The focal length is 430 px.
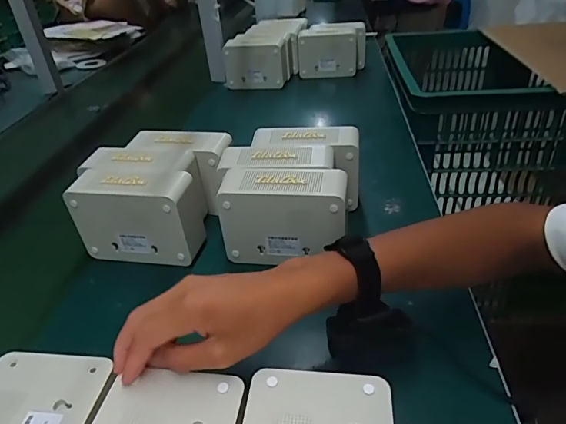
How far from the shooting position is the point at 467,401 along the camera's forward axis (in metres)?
0.36

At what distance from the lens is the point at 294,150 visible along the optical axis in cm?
51.2

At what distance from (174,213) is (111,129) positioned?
1.27m

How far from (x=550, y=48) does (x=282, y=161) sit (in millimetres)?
639

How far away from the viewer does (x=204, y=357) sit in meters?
0.32

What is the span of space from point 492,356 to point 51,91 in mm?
1109

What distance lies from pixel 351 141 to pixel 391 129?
0.934 feet

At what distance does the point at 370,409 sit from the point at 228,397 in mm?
103

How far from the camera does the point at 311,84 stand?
1.03 metres

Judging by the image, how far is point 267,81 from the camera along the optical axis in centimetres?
98.0

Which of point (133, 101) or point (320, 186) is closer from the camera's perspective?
point (320, 186)

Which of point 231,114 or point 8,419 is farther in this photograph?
point 231,114

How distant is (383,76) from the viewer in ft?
3.33

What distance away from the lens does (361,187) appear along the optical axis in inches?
24.94

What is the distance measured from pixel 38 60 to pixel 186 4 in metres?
0.98

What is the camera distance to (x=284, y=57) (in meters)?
0.96

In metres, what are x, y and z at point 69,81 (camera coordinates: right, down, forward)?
(-0.565, -0.347, 1.140)

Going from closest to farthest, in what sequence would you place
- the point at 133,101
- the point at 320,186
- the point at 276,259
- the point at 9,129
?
the point at 320,186 < the point at 276,259 < the point at 9,129 < the point at 133,101

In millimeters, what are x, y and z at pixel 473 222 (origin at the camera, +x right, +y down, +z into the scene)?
(164, 9, 372)

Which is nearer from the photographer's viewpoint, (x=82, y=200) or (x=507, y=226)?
(x=507, y=226)

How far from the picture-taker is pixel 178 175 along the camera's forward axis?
1.617 ft

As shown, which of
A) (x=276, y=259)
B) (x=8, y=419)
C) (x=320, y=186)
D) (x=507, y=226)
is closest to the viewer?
(x=8, y=419)

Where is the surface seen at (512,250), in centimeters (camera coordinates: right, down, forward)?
(19.9, 3.4, 37.3)
